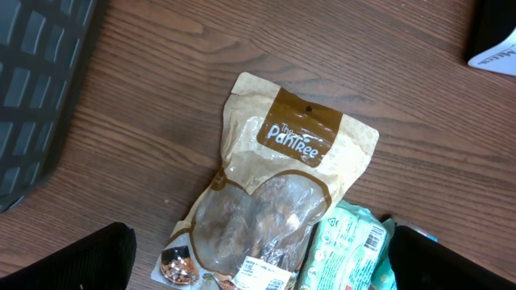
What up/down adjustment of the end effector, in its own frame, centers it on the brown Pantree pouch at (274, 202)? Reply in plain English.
For the arm to point straight at the brown Pantree pouch at (274, 202), its up/down shift in gripper coordinates is 0.085 m down.
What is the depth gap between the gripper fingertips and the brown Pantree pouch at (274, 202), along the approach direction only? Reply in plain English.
The axial distance from the jaws to the brown Pantree pouch at (274, 202) is 0.127 m.
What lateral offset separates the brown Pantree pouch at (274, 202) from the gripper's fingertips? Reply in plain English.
Laterally, the brown Pantree pouch at (274, 202) lies away from the gripper tips by 0.015 m right.
